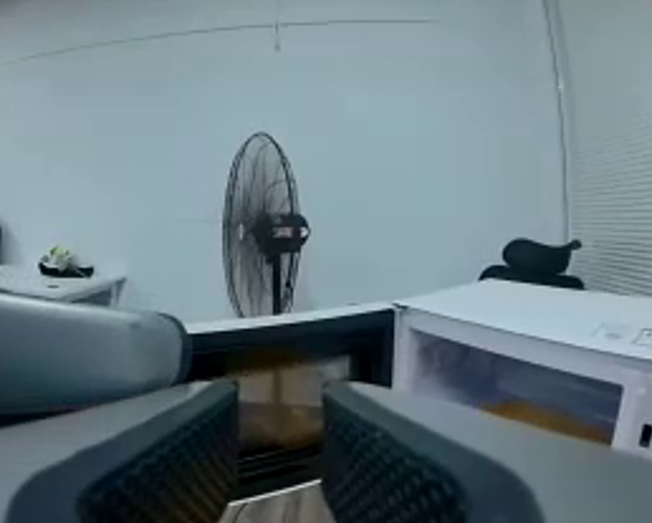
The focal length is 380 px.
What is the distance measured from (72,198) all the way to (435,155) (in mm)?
1962

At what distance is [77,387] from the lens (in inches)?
3.62

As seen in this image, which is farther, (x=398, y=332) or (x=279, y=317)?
(x=398, y=332)

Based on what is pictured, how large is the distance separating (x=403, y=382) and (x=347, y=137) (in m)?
1.475

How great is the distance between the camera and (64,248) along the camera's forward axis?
1836mm

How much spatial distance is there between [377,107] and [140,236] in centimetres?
139.6

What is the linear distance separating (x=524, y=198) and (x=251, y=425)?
5.841 feet

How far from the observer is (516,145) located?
1767mm

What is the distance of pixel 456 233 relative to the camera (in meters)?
1.843

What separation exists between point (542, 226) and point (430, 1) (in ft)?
4.261

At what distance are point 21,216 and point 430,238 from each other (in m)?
2.294

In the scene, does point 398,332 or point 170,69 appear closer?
point 398,332

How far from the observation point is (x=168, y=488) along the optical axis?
8.2 cm

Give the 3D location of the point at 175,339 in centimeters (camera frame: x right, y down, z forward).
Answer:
(-4.4, 2.4, 10.8)

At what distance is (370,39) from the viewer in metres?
1.742

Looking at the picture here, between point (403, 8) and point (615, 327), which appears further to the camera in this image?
point (403, 8)

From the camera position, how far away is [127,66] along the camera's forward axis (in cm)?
173.2

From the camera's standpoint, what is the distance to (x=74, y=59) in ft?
5.623

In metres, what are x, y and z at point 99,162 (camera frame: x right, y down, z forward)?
(-1.224, -0.499, 1.799)

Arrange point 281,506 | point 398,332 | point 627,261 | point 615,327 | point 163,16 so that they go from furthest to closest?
point 163,16 > point 281,506 > point 627,261 > point 398,332 > point 615,327

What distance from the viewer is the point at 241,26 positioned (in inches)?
67.78

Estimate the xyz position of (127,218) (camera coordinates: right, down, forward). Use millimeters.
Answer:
(-1042, -200, 1843)

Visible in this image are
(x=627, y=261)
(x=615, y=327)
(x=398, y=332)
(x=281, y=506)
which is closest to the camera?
(x=615, y=327)
